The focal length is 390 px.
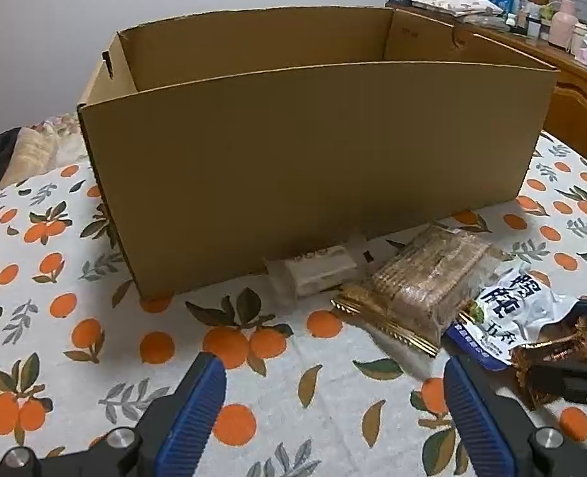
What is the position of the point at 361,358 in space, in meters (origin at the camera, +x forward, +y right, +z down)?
(0.189, 0.034, 0.060)

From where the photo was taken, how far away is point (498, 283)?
20.3 cm

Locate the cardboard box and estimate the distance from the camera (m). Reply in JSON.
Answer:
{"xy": [314, 167], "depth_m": 0.200}

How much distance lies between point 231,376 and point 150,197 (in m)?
0.10

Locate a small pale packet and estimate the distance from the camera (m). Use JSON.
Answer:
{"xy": [317, 271], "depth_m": 0.218}

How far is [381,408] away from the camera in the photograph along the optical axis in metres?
0.17

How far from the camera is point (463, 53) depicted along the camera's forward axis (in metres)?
0.30

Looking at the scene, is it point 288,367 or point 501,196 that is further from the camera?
point 501,196

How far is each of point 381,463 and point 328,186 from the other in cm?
14.4

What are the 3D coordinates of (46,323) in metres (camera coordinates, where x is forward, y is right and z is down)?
(0.205, -0.157, 0.050)

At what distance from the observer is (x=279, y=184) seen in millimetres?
200

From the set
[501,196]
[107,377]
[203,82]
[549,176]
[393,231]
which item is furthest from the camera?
[549,176]

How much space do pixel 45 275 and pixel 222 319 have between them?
0.14 meters

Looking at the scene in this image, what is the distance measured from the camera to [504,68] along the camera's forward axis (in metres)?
0.20

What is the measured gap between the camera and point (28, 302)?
0.22 meters

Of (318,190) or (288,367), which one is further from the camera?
(318,190)

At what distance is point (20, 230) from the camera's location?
278 millimetres

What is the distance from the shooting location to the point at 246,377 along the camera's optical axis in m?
0.18

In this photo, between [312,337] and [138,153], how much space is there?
0.12 m
